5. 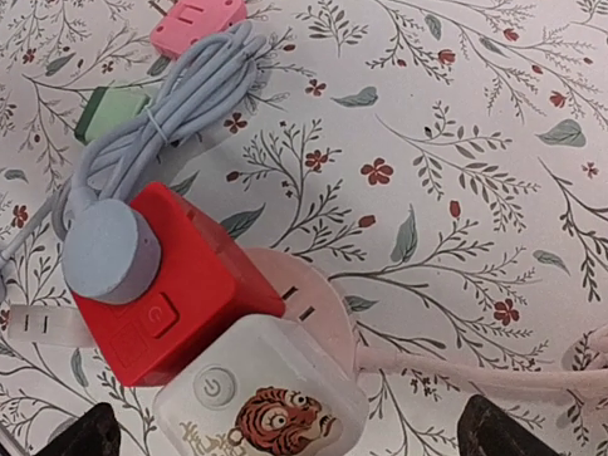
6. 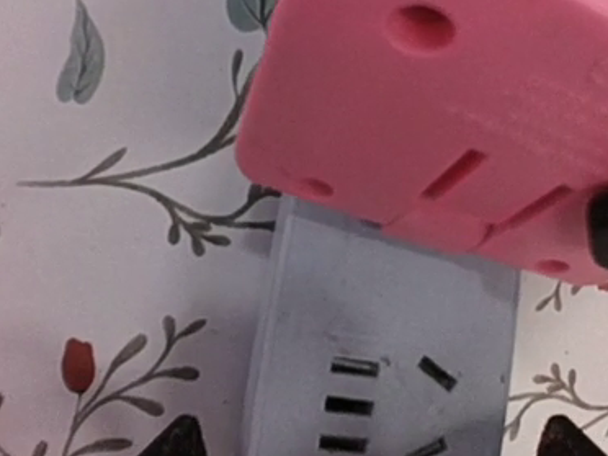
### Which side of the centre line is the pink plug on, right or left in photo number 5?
Left

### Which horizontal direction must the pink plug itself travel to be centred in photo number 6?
Left

